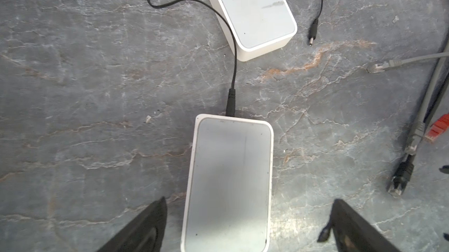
If the two objects were actually the same size, which would look bigger in the image, the loose barrel plug at (312, 34) or the white switch at (228, 187)?
the white switch

For a loop over y counting up from 0 in top-left-origin pixel coordinates, which is reached first, the loose barrel plug at (312, 34) or the white switch at (228, 187)?
the loose barrel plug

Which side of the loose barrel plug at (312, 34) is the black barrel plug at (231, 100) on, right or left?
left

If the aim is to nudge the loose barrel plug at (312, 34) so it ends up further from the black barrel plug at (231, 100), should the gripper contact the loose barrel plug at (312, 34) on its left or right side from the camera's perspective?
left

